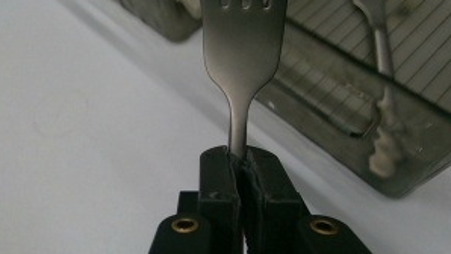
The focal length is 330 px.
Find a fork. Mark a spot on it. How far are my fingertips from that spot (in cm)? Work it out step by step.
Where the fingertips would meet: pixel (228, 173), depth ≈ 11.2 cm
Fork: pixel (241, 27), depth ≈ 10.2 cm
Ahead = object depth − fingertip depth = 10.2 − 11.2 = -1.0 cm
Right of the fingertips ≈ 0.3 cm
Down from the fingertips ≈ -4.6 cm
Straight-line distance = √(ahead² + right² + down²) = √((-1.0)² + 0.3² + (-4.6)²) = 4.7 cm
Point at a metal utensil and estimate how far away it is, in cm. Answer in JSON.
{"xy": [368, 0], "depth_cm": 23.8}
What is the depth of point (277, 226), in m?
0.08
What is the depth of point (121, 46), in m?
0.25
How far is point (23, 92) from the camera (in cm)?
24.0
